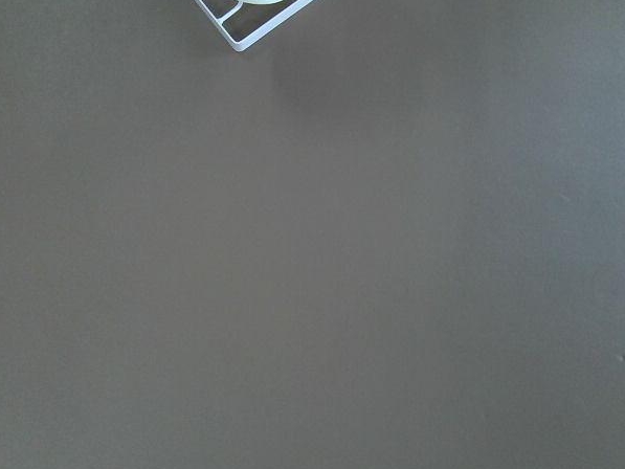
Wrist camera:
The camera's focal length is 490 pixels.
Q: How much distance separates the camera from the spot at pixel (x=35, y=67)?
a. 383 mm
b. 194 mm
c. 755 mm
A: a. 383 mm
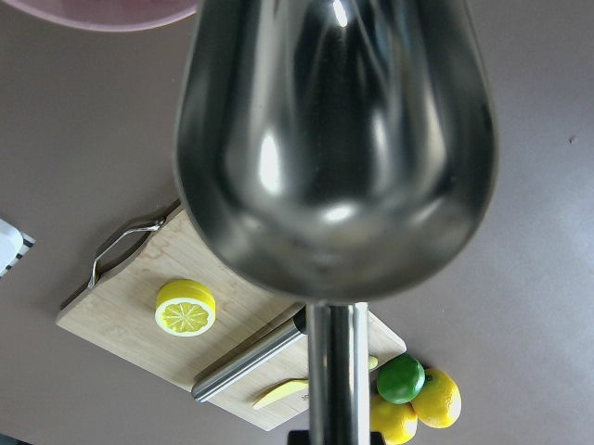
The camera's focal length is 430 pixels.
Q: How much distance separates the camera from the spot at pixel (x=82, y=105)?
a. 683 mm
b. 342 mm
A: b. 342 mm
